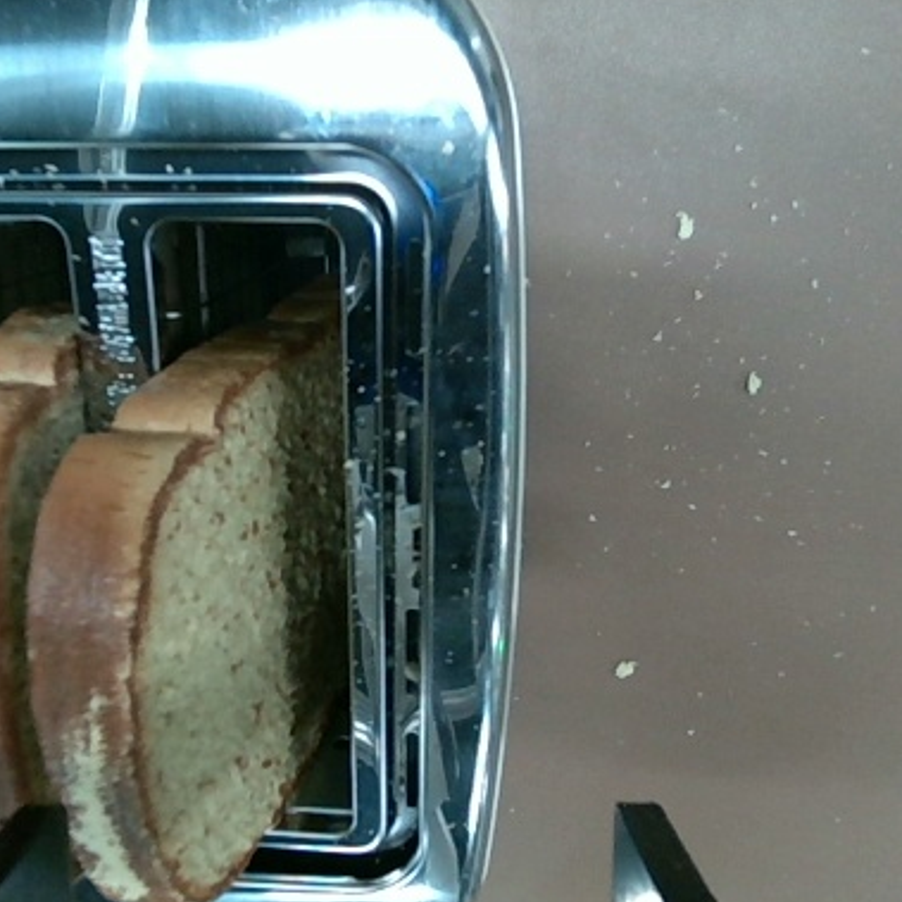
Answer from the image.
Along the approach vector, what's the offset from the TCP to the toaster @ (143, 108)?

0.2 inches.

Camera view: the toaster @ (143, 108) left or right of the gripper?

Left.

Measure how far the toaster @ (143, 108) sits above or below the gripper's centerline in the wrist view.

4.9 inches up.

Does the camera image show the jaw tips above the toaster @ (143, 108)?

No.

